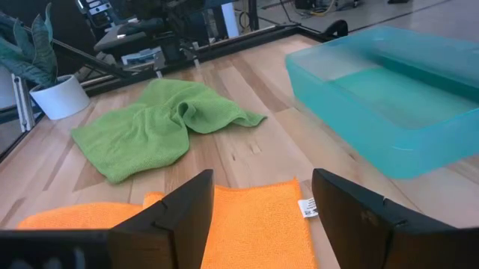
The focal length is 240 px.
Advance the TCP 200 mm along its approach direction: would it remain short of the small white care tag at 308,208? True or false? false
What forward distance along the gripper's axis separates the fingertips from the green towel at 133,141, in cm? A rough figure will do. 28 cm from the fingertips.
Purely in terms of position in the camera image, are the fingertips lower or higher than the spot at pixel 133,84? In the camera image, the fingertips appear lower than the spot at pixel 133,84.
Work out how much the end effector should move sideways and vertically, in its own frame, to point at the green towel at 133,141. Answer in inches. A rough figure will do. To center the green towel at 133,141 on the tool axis, the gripper moves 8 in left and 4 in down.
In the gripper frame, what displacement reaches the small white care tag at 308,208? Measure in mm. Go 54 mm right, 91 mm down and 97 mm forward.
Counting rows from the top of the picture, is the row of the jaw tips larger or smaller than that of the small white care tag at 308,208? The row number is smaller for the jaw tips.
